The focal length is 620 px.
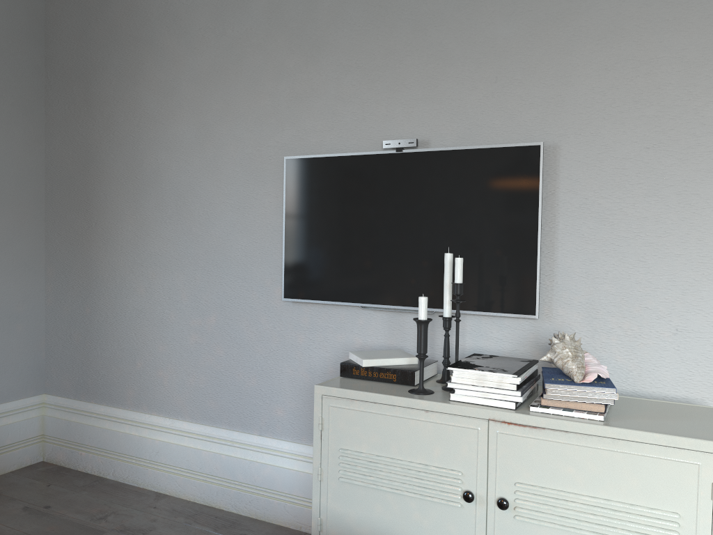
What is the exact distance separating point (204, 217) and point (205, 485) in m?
1.23

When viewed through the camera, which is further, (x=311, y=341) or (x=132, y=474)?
(x=132, y=474)

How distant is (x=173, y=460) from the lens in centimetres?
292

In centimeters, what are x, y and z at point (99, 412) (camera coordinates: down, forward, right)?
(76, 317, -132)

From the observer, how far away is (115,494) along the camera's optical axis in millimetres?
2930

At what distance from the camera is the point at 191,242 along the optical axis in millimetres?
2893

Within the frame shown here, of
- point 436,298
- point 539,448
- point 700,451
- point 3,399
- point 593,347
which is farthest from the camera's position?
point 3,399

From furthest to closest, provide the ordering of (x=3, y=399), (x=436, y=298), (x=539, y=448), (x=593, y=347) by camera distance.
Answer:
(x=3, y=399) → (x=436, y=298) → (x=593, y=347) → (x=539, y=448)

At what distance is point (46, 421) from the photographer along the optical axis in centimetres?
333

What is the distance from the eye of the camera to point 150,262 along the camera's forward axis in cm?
302

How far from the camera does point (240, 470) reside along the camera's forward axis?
274cm

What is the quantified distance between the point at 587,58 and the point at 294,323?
1518 mm

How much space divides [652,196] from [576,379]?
2.31 ft

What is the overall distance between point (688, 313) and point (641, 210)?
358 mm

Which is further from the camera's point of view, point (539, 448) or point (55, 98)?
point (55, 98)

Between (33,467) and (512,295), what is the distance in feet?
8.78

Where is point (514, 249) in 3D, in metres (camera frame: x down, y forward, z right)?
(-0.05, 2.17, 0.55)

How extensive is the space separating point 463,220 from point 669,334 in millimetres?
772

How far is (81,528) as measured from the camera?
102 inches

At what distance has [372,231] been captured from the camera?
242cm

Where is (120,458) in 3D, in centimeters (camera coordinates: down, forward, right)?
(98, 309, -118)

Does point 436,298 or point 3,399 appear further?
point 3,399

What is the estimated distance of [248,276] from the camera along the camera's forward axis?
9.02 ft
